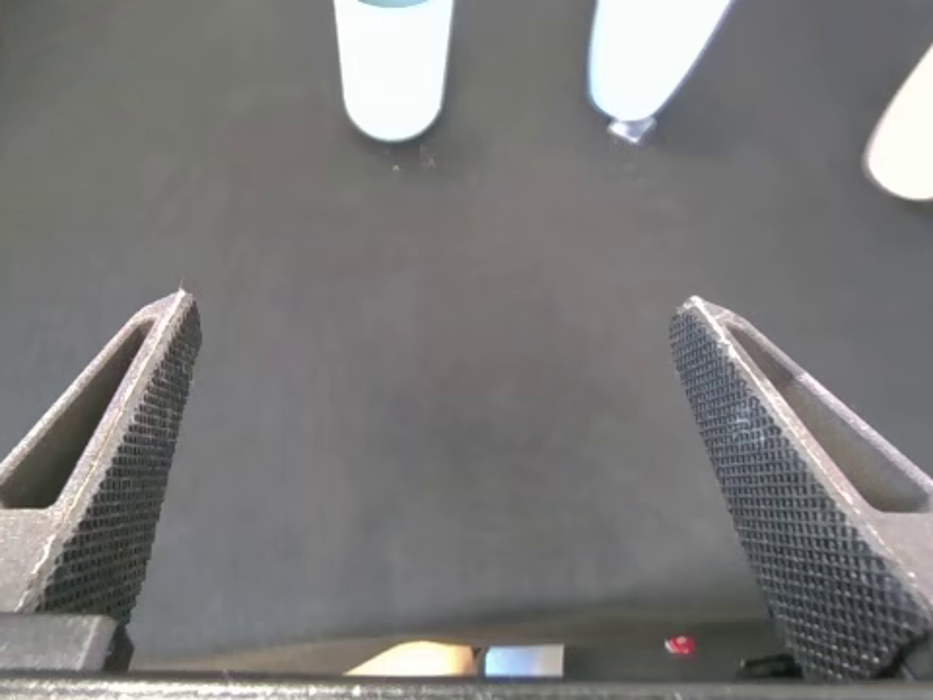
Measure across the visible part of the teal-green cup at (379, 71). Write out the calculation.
Real span ≈ 6.6 cm
Edge pixels: (341, 71), (446, 71)
Span in pixels = 446 − 341 = 105 px
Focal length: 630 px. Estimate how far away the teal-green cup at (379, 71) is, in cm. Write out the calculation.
Distance from the camera = focal length × real span / span in pixels = 630 × 6.6 / 105 = 39.6 cm
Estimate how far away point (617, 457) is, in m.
0.320
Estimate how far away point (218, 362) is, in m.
0.355
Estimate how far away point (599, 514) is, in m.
0.307
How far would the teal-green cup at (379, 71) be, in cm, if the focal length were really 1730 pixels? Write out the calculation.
Distance from the camera = focal length × real span / span in pixels = 1730 × 6.6 / 105 = 108.7 cm
